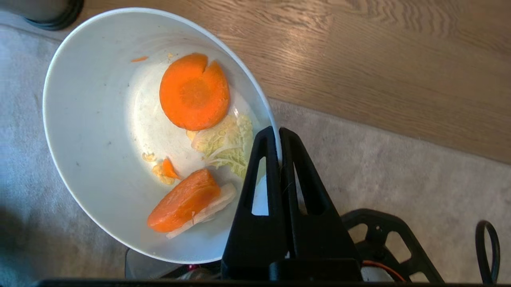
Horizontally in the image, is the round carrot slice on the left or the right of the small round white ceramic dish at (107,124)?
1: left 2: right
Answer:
2
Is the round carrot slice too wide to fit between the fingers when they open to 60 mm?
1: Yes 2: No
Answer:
2
